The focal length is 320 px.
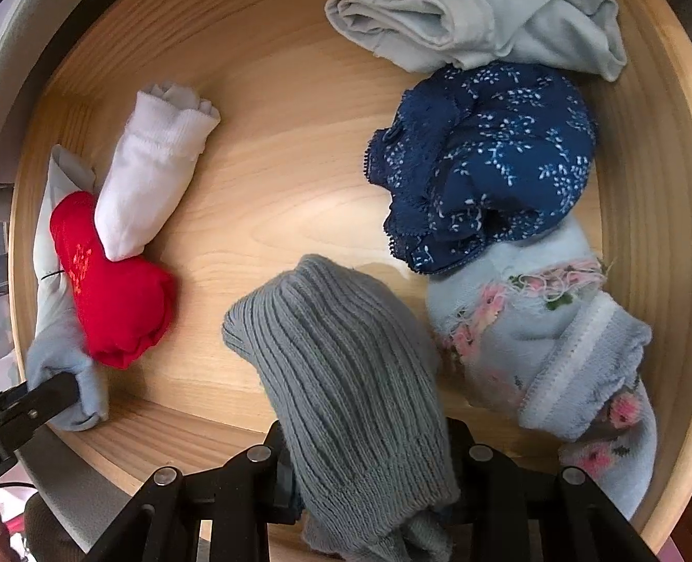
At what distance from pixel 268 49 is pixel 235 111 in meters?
0.045

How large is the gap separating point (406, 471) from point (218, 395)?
5.53 inches

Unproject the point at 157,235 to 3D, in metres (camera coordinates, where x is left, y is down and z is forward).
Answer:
(0.129, -0.034, 0.191)

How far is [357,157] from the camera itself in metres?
0.137

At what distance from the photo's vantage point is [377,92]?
13.2cm

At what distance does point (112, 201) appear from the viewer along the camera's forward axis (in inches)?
5.94

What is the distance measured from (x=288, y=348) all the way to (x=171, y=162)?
142 millimetres

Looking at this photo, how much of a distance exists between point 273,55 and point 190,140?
0.069 m

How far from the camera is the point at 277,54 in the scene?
5.90 inches

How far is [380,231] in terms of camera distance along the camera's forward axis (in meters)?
0.137

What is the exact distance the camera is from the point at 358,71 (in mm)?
134

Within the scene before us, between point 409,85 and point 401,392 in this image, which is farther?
point 409,85

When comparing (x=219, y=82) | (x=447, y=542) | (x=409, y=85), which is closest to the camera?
(x=447, y=542)

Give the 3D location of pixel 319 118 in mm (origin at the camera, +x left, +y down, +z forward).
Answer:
(14, -80, 143)

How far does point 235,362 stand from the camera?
16.9 cm

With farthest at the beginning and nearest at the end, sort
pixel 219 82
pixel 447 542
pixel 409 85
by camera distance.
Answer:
pixel 219 82
pixel 409 85
pixel 447 542

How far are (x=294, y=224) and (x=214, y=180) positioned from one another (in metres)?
0.062

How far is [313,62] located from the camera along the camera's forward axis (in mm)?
142

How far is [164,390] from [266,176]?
0.165 m

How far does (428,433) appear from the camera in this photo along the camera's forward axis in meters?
0.078

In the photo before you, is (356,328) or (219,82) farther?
(219,82)

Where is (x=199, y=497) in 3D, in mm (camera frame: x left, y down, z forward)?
(42, 59, 68)

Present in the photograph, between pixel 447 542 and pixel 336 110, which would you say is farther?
pixel 336 110
